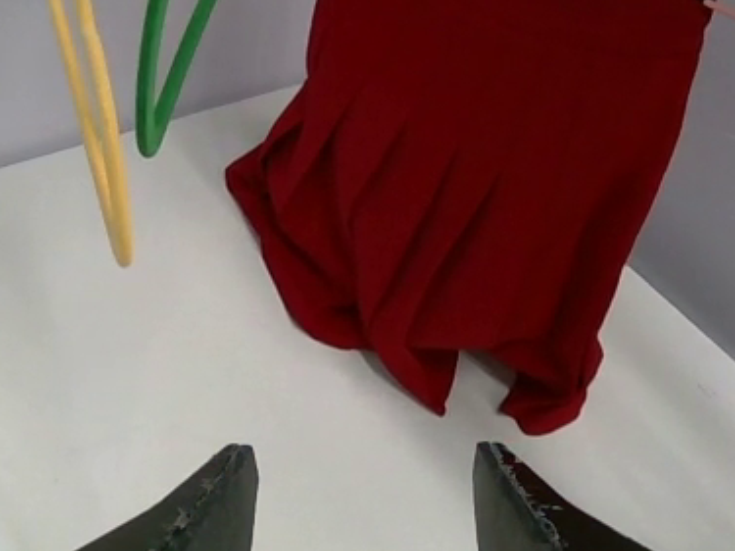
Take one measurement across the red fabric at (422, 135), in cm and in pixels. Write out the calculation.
Actual size ≈ 30.4 cm
Edge pixels: (305, 87), (640, 225)
Size in pixels = √((640 - 305)² + (225 - 87)²) = 362 px
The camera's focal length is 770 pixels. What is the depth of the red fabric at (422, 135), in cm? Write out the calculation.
Depth = focal length × actual size / size in pixels = 770 × 30.4 / 362 = 64.7 cm
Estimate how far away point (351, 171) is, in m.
0.65
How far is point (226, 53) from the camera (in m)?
0.82
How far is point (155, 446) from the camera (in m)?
0.59
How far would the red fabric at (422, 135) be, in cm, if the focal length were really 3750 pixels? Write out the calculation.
Depth = focal length × actual size / size in pixels = 3750 × 30.4 / 362 = 314.9 cm
